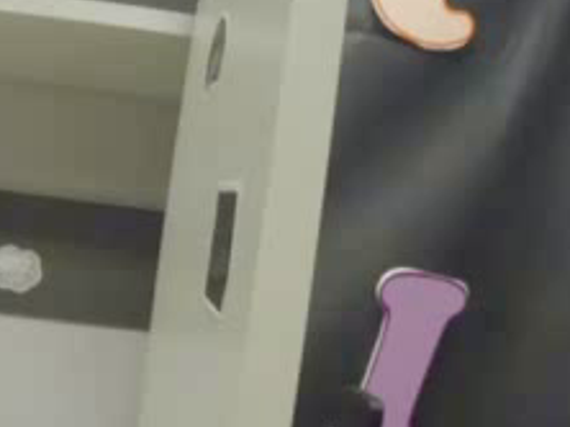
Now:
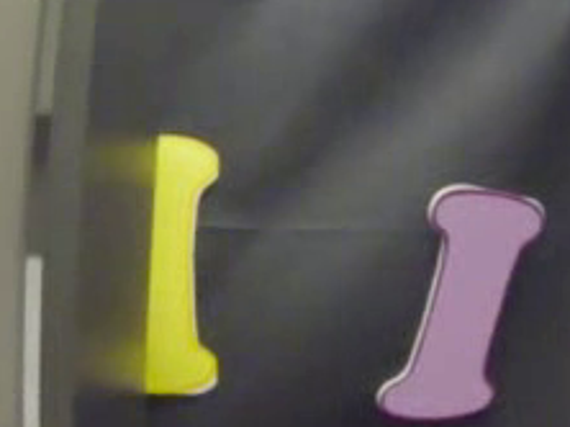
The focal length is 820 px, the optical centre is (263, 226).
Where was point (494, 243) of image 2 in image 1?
[426, 317]
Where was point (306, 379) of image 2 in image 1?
out of view
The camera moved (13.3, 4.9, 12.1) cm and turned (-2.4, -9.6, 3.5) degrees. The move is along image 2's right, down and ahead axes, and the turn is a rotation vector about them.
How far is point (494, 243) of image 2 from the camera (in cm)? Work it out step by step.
Same point in image 1: (426, 317)
Lens distortion: too large to triangulate
Depth by eye ≈ 87.9 cm
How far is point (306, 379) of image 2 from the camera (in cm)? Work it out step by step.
Same point in image 1: out of view, so can't triangulate
Depth by eye ≈ 88.2 cm
